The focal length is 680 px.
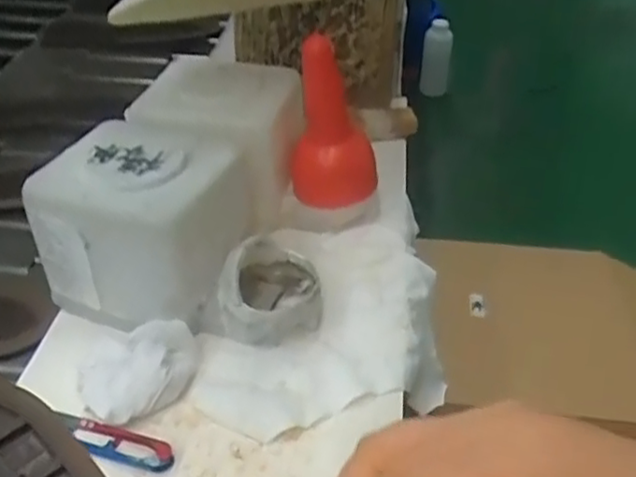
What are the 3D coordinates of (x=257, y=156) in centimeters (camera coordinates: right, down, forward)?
(-4.6, -6.2, 51.2)

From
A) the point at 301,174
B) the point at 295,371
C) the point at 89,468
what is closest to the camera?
the point at 89,468

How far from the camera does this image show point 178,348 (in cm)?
46.3

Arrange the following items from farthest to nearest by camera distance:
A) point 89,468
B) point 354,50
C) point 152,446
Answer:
1. point 354,50
2. point 152,446
3. point 89,468

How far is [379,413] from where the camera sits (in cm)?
43.3

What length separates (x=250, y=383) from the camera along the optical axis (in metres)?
0.447

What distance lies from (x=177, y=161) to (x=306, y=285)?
5.00 inches

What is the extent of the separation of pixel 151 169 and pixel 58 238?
0.079 meters

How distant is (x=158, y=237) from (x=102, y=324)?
111 millimetres

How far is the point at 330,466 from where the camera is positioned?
0.403m

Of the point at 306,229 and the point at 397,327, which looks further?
the point at 306,229

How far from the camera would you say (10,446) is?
233mm

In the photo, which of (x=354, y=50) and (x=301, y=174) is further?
(x=354, y=50)

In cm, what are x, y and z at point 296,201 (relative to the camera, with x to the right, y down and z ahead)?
(-1.8, -3.1, 56.1)

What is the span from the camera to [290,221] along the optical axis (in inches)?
22.42

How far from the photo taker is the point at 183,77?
1.778 feet

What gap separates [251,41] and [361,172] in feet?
0.760

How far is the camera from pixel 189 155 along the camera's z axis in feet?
1.515

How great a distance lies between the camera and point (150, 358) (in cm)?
43.2

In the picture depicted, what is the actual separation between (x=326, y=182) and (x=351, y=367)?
0.155 m

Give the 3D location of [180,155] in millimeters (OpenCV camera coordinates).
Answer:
(-93, -56, 458)

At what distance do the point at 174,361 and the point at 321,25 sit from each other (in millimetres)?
358

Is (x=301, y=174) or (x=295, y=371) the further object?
(x=301, y=174)
